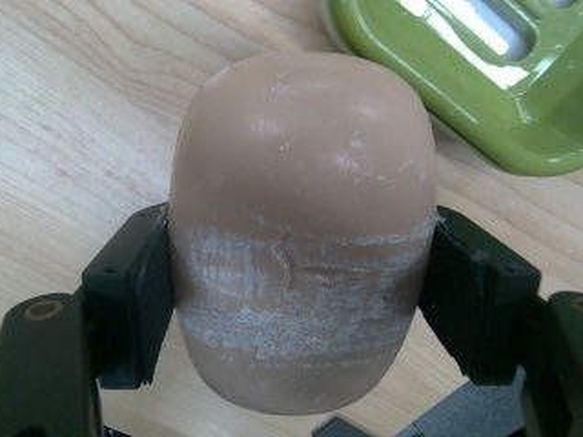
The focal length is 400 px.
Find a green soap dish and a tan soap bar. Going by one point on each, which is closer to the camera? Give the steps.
Green soap dish: pixel (531, 71), depth ≈ 12.3 cm
Tan soap bar: pixel (301, 195), depth ≈ 6.9 cm
Depths: 6.9 < 12.3
Answer: tan soap bar
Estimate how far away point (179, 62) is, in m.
0.130
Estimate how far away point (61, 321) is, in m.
0.062
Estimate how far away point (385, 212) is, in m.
0.072
